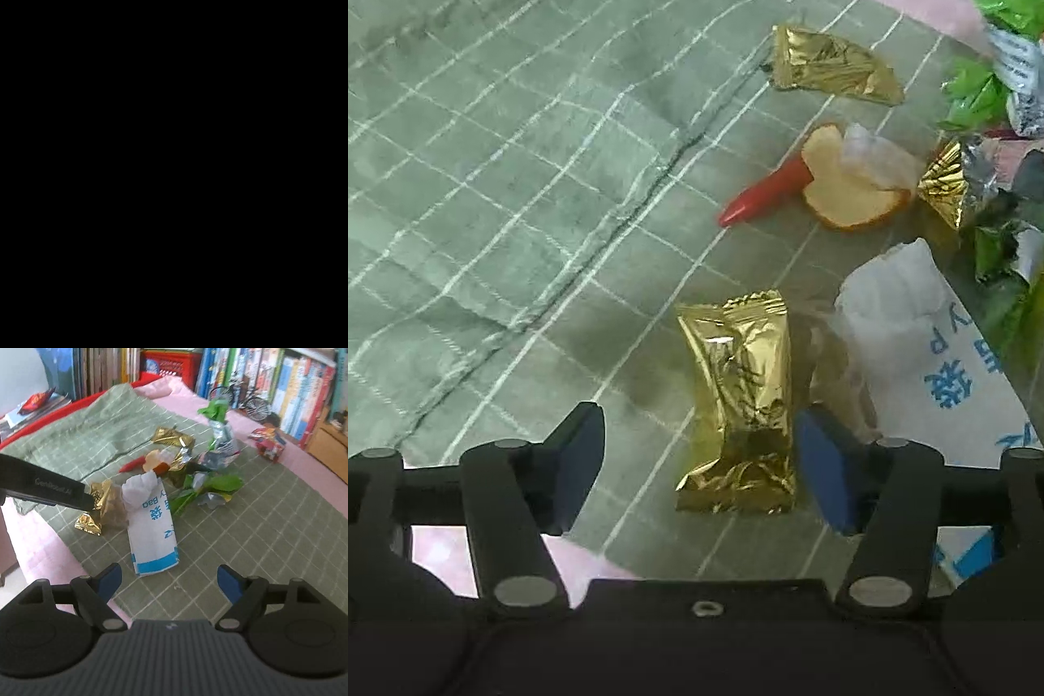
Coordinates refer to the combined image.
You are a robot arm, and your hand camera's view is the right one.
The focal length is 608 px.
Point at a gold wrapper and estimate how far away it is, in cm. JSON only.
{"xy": [734, 398], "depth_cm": 18.9}
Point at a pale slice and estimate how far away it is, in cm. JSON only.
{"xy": [845, 187], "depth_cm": 25.4}
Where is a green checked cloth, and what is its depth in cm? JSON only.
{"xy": [427, 124], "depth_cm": 24.9}
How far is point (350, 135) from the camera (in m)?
0.24
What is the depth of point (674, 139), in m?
0.26
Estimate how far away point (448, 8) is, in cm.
27.0
